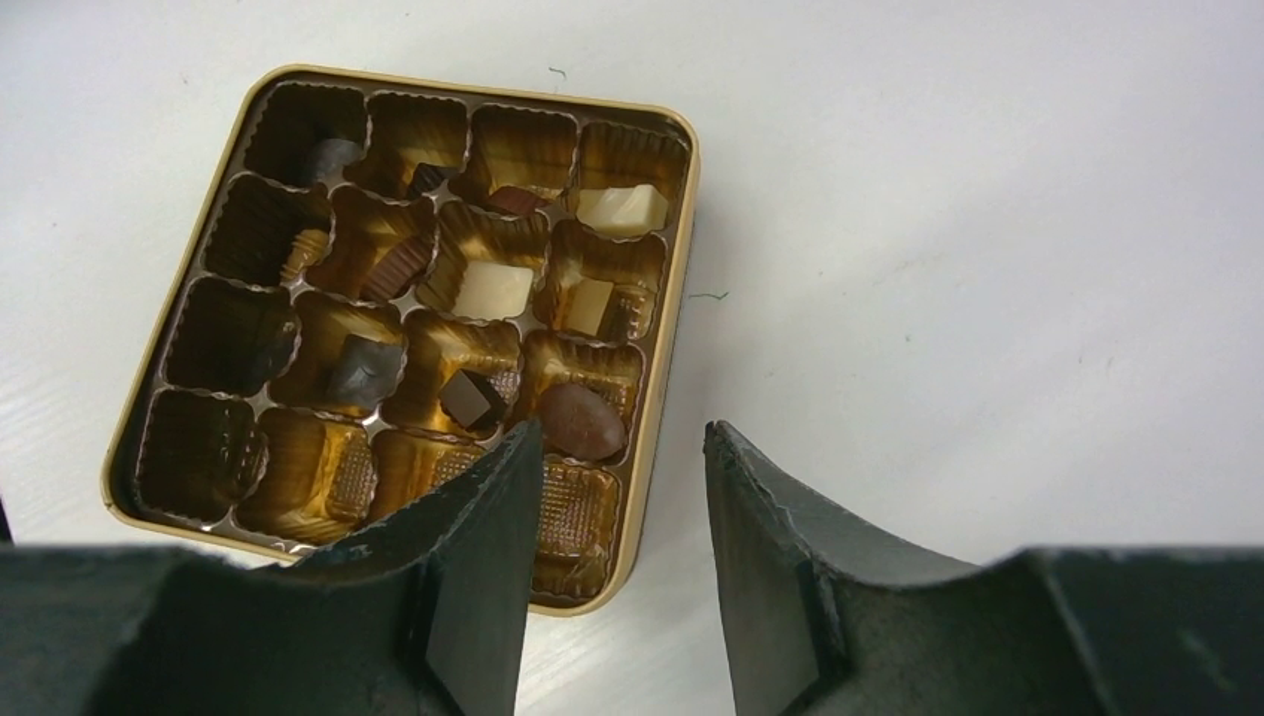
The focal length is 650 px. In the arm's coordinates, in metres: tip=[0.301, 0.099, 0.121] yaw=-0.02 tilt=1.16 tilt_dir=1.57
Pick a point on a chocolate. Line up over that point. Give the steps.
Chocolate: pixel (471, 402)
Where the gripper would land: (632, 462)
Offset right in the image ≈ -0.061 m
Offset up in the image ≈ 0.025 m
Image right, in the arm's axes = (cos(yaw), sin(yaw)) = (cos(-0.02), sin(-0.02)) = (1.000, -0.020)
Image up, in the arm's axes = (-sin(yaw), cos(yaw)) = (0.020, 1.000)
Move = offset right * image right + offset up * image up = -0.061 * (1.000, -0.020) + 0.025 * (0.020, 1.000) = (-0.060, 0.026) m
Target = tip + move = (0.301, 0.099) + (-0.060, 0.026) = (0.241, 0.125) m
Distance to move = sqrt((-0.060)^2 + 0.026^2) = 0.065 m
Lined up to begin with (within 0.02 m)? 0.065 >= 0.02, so no
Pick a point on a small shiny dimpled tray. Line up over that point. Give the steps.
Small shiny dimpled tray: pixel (433, 275)
Where the gripper would land: (632, 462)
Offset right in the image ≈ -0.073 m
Offset up in the image ≈ 0.069 m
Image right, in the arm's axes = (cos(yaw), sin(yaw)) = (cos(-0.02), sin(-0.02)) = (1.000, -0.020)
Image up, in the arm's axes = (-sin(yaw), cos(yaw)) = (0.020, 1.000)
Move = offset right * image right + offset up * image up = -0.073 * (1.000, -0.020) + 0.069 * (0.020, 1.000) = (-0.072, 0.070) m
Target = tip + move = (0.301, 0.099) + (-0.072, 0.070) = (0.229, 0.169) m
Distance to move = sqrt((-0.072)^2 + 0.070^2) = 0.100 m
Lined up to begin with (within 0.02 m)? 0.100 >= 0.02, so no
